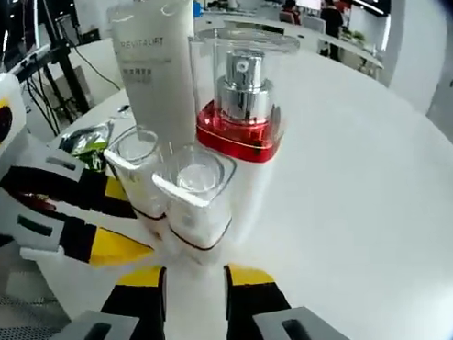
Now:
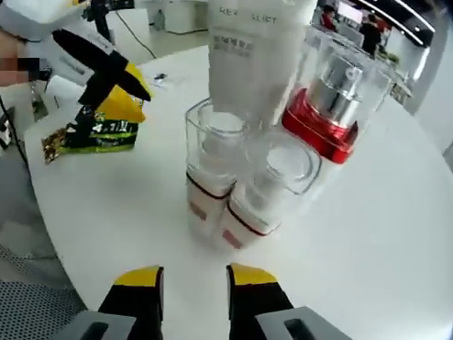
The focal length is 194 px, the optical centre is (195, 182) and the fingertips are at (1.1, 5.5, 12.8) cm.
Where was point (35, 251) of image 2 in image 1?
[39, 296]
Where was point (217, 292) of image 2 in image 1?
[204, 303]
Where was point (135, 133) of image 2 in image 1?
[104, 169]
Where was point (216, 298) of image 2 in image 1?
[204, 309]
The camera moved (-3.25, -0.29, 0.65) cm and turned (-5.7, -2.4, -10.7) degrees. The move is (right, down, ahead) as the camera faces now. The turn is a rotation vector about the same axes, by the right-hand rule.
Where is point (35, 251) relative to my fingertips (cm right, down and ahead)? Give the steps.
Match in image 1: (39, 296)
Lens distortion: too large to triangulate
Estimated depth ≈ 14.9 cm
Right of the camera ≈ -17.6 cm
Down from the camera ≈ 7.6 cm
From the fingertips = (right, down, depth) − fingertips = (-17.6, 7.6, 14.9) − (1.1, 5.5, 12.8) = (-18.7, 2.1, 2.1) cm
If I closed now, would that point be between the fingertips? no
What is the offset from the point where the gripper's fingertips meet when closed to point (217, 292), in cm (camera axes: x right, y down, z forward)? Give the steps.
Match in image 1: (204, 303)
Lens distortion: too large to triangulate
Estimated depth ≈ 14.4 cm
Right of the camera ≈ 1.9 cm
Down from the camera ≈ 9.3 cm
From the fingertips = (right, down, depth) − fingertips = (1.9, 9.3, 14.4) − (1.1, 5.5, 12.8) = (0.8, 3.8, 1.6) cm
If I closed now, would that point be between the fingertips? no
